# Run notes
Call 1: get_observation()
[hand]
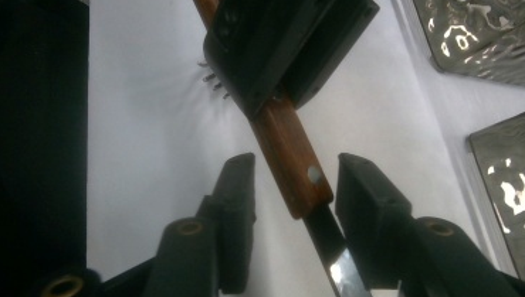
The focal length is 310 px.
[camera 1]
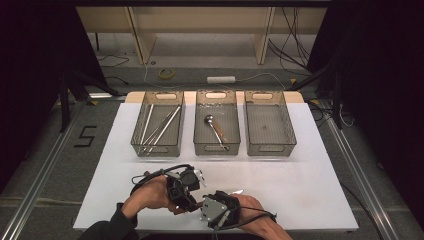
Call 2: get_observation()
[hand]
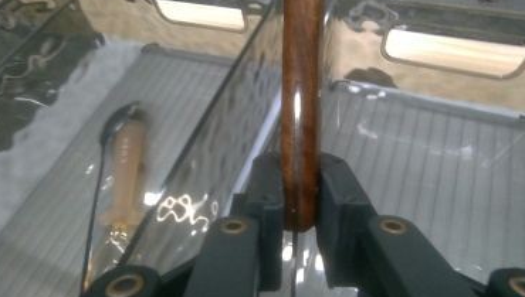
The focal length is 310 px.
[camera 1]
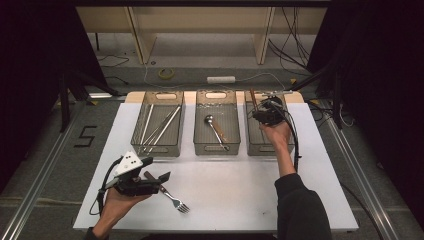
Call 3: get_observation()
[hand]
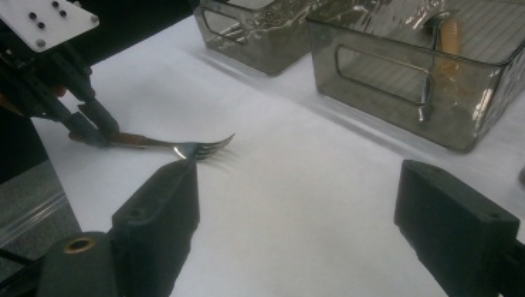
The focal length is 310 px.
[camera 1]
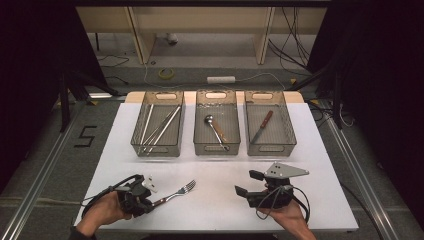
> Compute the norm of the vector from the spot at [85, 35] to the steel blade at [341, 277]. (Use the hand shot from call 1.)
139 millimeters
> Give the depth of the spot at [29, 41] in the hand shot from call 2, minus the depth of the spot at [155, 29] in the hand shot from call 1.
64 millimeters
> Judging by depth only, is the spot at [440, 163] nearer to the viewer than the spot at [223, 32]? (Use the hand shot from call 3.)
yes
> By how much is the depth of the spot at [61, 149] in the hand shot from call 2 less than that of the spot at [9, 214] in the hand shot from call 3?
999 millimeters
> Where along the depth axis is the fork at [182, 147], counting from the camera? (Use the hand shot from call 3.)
294 millimeters
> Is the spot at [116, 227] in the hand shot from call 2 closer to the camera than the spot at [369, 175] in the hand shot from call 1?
no
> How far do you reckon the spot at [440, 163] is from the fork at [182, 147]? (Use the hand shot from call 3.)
219 millimeters
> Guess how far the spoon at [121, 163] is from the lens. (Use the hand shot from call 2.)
218 millimeters
